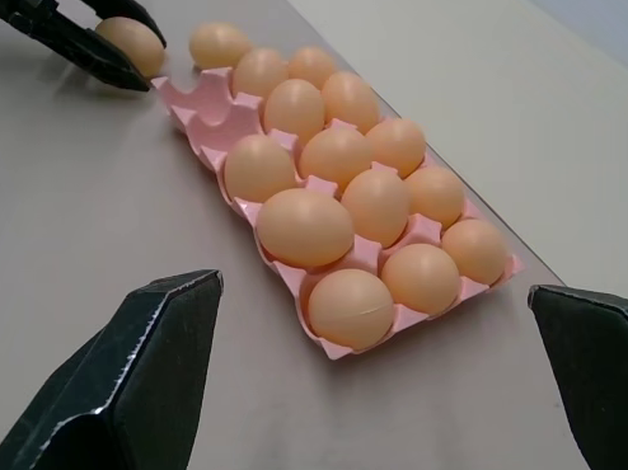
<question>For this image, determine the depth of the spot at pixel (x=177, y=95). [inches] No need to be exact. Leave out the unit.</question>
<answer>14</answer>
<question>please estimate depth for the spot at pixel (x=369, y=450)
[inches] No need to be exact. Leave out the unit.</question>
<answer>9</answer>
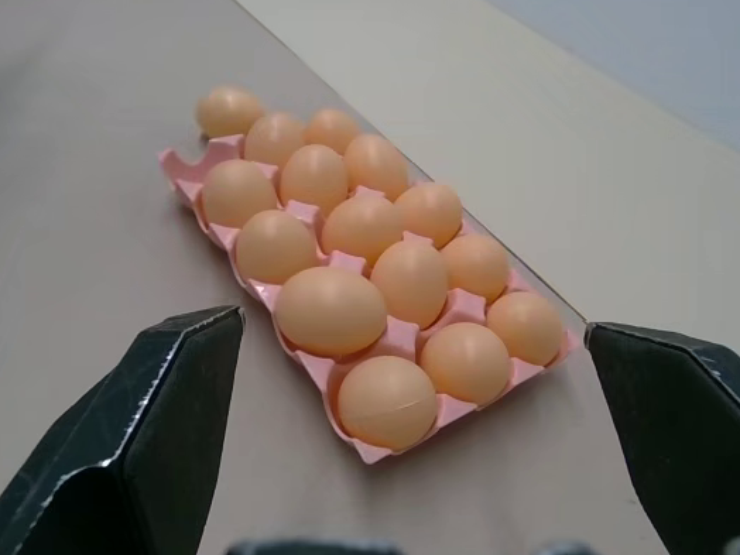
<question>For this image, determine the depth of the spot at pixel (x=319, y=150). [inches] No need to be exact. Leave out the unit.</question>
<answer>13</answer>
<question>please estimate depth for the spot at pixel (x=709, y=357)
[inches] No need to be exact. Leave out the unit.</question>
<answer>3</answer>
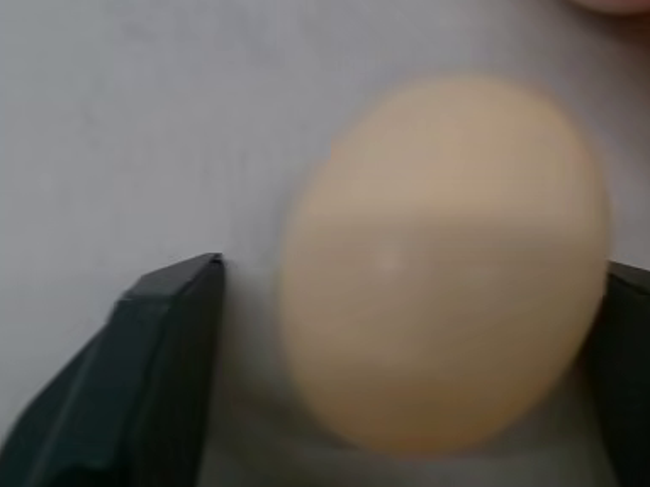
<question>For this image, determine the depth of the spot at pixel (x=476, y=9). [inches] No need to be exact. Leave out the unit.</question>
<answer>5</answer>
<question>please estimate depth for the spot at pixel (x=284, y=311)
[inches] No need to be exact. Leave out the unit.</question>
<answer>3</answer>
